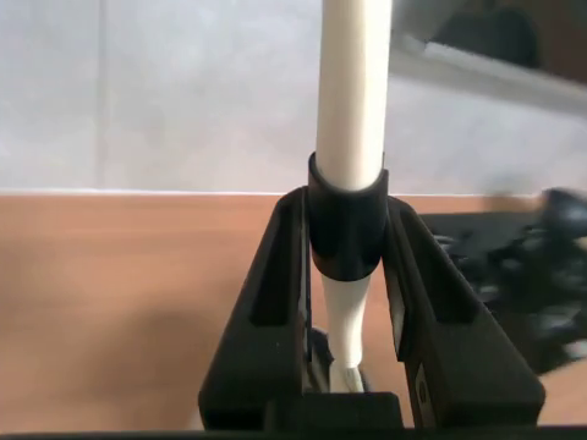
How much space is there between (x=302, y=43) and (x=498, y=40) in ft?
1.077

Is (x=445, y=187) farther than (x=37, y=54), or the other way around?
(x=445, y=187)

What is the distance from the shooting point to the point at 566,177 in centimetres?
127.1

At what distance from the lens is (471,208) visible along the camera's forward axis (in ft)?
3.622

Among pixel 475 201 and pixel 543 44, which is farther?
pixel 475 201

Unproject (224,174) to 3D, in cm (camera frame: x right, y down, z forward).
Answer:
(-12.9, -8.5, 74.2)

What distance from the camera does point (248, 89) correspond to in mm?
636

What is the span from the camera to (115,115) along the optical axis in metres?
0.587

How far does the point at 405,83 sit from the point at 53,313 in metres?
0.673

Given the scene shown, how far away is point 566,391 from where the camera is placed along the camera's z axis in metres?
0.675

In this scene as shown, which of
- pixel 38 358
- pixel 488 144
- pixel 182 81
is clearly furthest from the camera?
pixel 488 144

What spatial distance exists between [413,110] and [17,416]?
2.604ft

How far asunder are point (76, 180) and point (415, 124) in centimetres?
65.5

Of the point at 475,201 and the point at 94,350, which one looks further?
the point at 475,201

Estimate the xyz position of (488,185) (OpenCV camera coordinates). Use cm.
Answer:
(59.1, -10.6, 117.6)

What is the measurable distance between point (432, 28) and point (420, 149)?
35.5 cm

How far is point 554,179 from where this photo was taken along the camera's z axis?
4.138ft

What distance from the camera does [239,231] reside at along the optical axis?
709 mm

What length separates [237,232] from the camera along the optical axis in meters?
0.705

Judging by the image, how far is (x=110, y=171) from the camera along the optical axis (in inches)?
25.69

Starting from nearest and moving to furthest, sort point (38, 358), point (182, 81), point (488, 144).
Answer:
point (38, 358), point (182, 81), point (488, 144)

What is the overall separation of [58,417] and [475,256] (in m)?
0.844

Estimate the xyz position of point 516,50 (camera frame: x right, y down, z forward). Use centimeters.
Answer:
(38.3, -29.2, 66.2)
